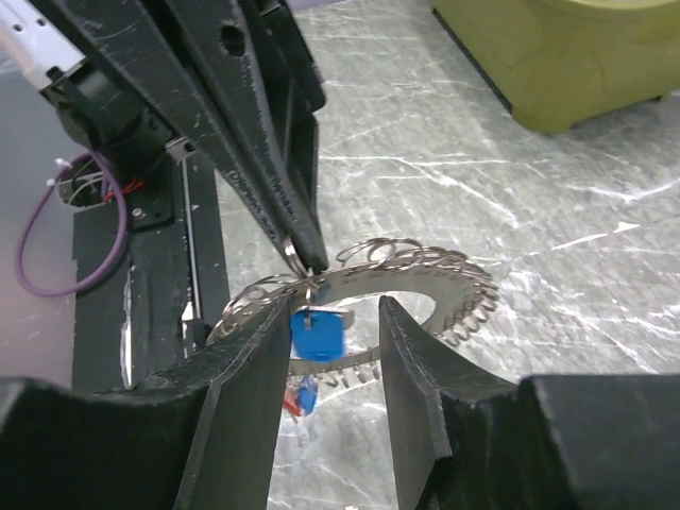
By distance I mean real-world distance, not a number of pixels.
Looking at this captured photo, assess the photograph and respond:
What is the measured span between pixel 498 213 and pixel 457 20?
0.29 meters

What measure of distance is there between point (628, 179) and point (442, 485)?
51.7 centimetres

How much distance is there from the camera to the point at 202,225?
47.1cm

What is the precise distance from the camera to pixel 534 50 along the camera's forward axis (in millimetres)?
422

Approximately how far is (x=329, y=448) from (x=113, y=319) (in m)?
0.25

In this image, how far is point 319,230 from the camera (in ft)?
0.54

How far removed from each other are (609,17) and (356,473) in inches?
17.32

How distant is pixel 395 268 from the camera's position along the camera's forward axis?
16.0 cm

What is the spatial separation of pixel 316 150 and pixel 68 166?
0.48 m

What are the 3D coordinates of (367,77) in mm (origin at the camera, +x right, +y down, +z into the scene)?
(27, -242, 573)

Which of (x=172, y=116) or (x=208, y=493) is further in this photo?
(x=172, y=116)

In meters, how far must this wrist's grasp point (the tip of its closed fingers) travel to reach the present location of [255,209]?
0.04

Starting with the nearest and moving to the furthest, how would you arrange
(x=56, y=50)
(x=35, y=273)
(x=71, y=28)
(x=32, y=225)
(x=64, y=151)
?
(x=71, y=28), (x=56, y=50), (x=35, y=273), (x=32, y=225), (x=64, y=151)

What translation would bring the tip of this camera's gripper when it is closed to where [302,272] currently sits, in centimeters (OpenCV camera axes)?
(-1.1, -1.1, 0.3)

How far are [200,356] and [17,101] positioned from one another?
70.4 cm

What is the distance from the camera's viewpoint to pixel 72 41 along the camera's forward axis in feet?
0.44

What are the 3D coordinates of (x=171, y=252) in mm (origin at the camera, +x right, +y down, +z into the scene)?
(-191, -1, 452)

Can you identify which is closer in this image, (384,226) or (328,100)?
(384,226)

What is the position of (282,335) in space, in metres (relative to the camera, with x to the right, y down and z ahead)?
(-0.020, 0.025, 0.126)

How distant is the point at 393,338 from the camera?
103mm

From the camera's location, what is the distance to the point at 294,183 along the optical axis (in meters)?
0.15

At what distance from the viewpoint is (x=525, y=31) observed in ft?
1.38

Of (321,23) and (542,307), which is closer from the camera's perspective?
(542,307)

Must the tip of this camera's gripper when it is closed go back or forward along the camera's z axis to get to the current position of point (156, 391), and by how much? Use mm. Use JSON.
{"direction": "back", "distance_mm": 83}

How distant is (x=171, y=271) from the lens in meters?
0.44

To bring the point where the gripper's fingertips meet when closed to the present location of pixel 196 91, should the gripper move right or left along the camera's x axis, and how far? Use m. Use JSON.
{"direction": "left", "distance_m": 0.044}

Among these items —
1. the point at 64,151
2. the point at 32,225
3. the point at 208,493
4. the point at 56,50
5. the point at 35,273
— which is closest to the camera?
the point at 208,493
